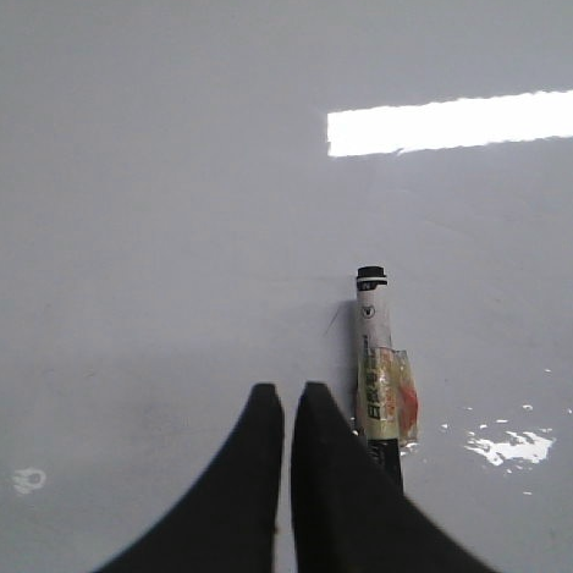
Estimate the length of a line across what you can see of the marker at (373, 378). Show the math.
Actual size ≈ 1.6 cm
Endpoints: (358, 379), (391, 377)
Size in the image = √((391 - 358)² + (379 - 377)²) = 33 px
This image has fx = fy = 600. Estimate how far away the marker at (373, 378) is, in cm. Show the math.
Distance from the camera = focal length × actual size / size in the image = 600 × 1.6 / 33 = 29.1 cm
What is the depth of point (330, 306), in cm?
31.7
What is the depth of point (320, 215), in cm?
33.0
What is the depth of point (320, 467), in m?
0.08
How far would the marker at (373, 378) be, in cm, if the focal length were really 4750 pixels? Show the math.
Distance from the camera = focal length × actual size / size in the image = 4750 × 1.6 / 33 = 230.3 cm
